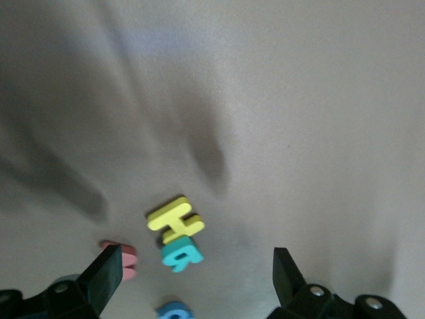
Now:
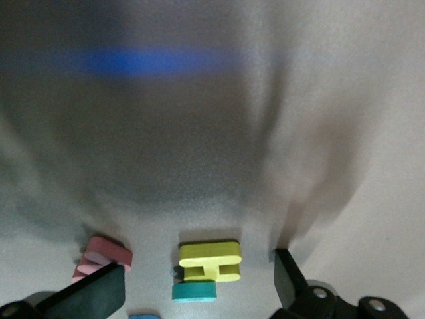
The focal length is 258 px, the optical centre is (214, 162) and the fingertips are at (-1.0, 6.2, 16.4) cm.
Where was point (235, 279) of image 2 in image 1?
[201, 227]
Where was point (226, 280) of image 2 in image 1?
[195, 231]
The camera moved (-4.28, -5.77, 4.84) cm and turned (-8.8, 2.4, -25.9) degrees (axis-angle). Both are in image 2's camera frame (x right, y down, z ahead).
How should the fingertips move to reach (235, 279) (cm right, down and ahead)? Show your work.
Match in image 1: (201, 227)
Lens distortion: small
With the camera's turn undone = (201, 227) rotated by (8.8, -2.4, 25.9) degrees = (173, 173)
Shift in y = 173 - 279 = -106 px
Pixels from centre = 173 - 162 = 11 px
Depth = (focal length * move down - pixels from centre * move ahead) / shift = (258 * (-5.77) - 11 * 4.84) / (-106) = (-1488.66 - 53.24) / (-106) = -1541.9 / (-106) = 14.5 cm
Right of the camera = (x - centre x) * depth / focal length = (235 - 214) * 14.5 / 258 = 1.2 cm
Down from the camera = (y - centre y) * depth / focal length = (279 - 162) * 14.5 / 258 = 6.6 cm
From the fingertips = (right, down, depth) - fingertips = (1.2, 6.6, 14.5) - (-1.0, 6.2, 16.4) = (2.2, 0.4, -1.9) cm
Would closing now pinch that exact spot? maybe
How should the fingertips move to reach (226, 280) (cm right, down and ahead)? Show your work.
Match in image 1: (195, 231)
Lens distortion: small
With the camera's turn undone = (195, 231) rotated by (8.8, -2.4, 25.9) degrees = (166, 174)
Shift in y = 174 - 280 = -106 px
Pixels from centre = 174 - 162 = 12 px
Depth = (focal length * move down - pixels from centre * move ahead) / shift = (258 * (-5.77) - 12 * 4.84) / (-106) = (-1488.66 - 58.08) / (-106) = -1546.74 / (-106) = 14.6 cm
Right of the camera = (x - centre x) * depth / focal length = (226 - 214) * 14.6 / 258 = 0.7 cm
Down from the camera = (y - centre y) * depth / focal length = (280 - 162) * 14.6 / 258 = 6.7 cm
From the fingertips = (right, down, depth) - fingertips = (0.7, 6.7, 14.6) - (-1.0, 6.2, 16.4) = (1.7, 0.5, -1.8) cm
Would closing now pinch that exact spot? yes
